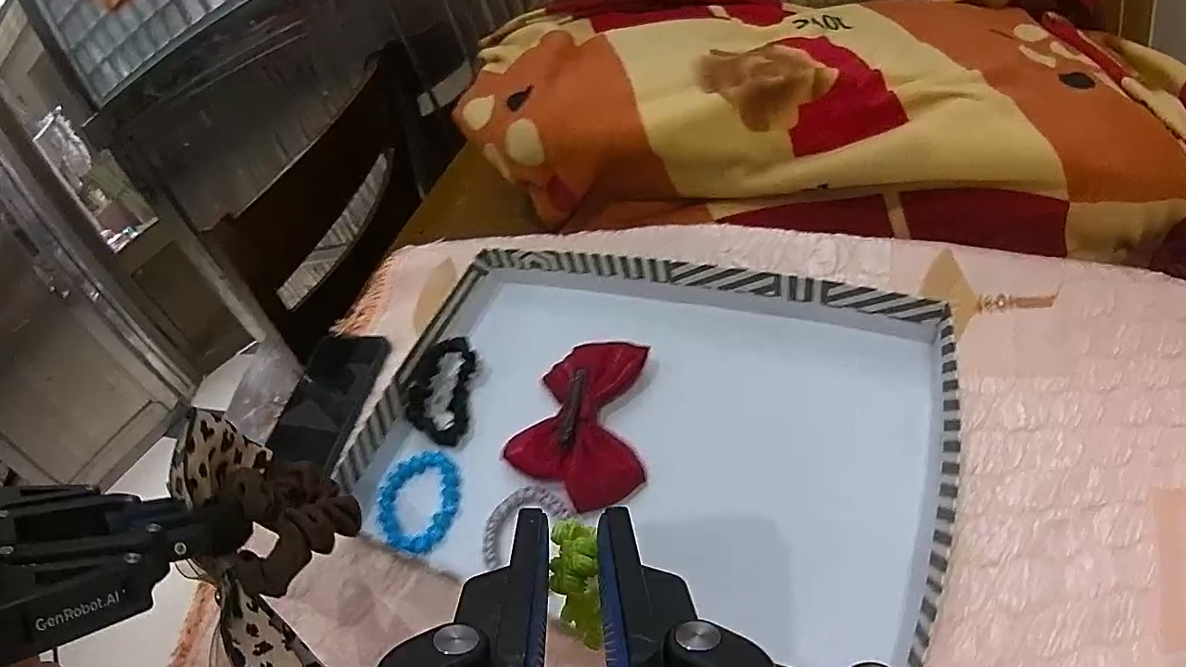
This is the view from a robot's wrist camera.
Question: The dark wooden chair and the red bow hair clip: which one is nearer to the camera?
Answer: The red bow hair clip

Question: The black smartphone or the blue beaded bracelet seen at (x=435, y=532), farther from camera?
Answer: The black smartphone

